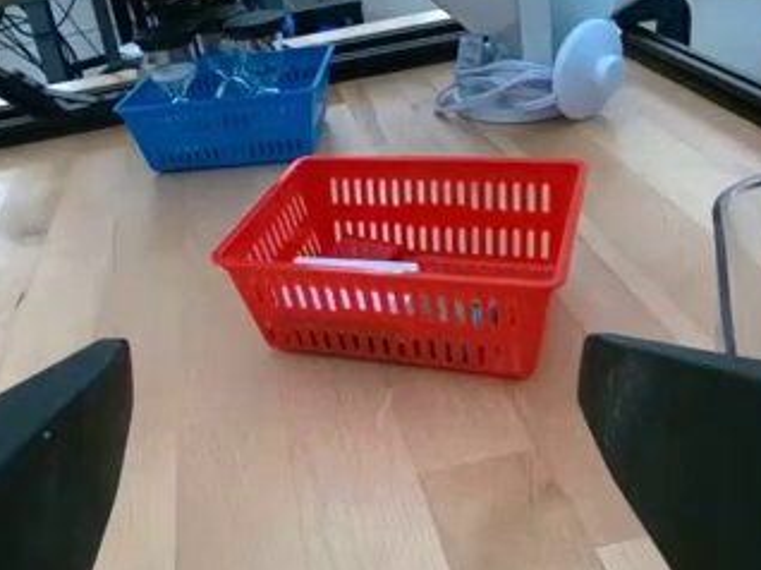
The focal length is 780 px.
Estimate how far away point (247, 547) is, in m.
0.280
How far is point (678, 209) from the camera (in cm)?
43.1
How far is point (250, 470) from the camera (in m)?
0.312
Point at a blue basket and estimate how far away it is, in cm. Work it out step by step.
Position in the image: (240, 128)
Opposite edges: (126, 120), (324, 102)
Size in the image = √((324 − 126)² + (120 − 102)²) = 199 px
True size ≈ 14.5 cm
Distance = focal length × true size / size in the image = 780 × 14.5 / 199 = 56.8 cm
